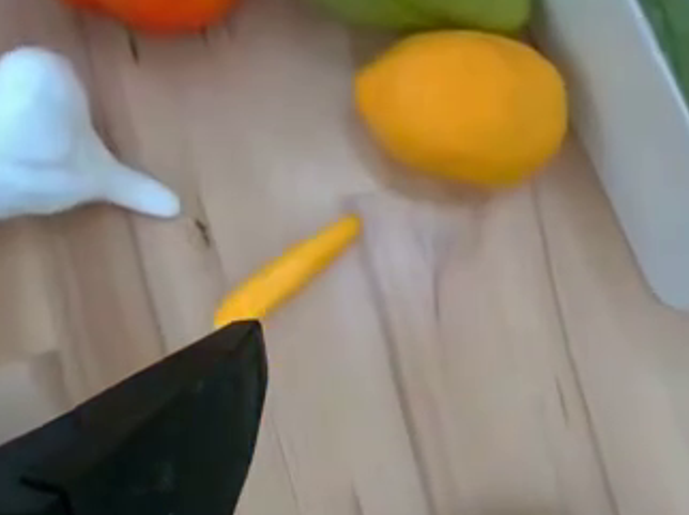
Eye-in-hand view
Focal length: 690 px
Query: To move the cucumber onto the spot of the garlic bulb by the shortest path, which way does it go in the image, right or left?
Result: left
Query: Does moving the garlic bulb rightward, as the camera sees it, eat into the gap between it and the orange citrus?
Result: yes
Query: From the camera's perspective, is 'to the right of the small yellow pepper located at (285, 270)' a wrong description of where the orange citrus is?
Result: no
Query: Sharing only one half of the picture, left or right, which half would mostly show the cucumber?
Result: right
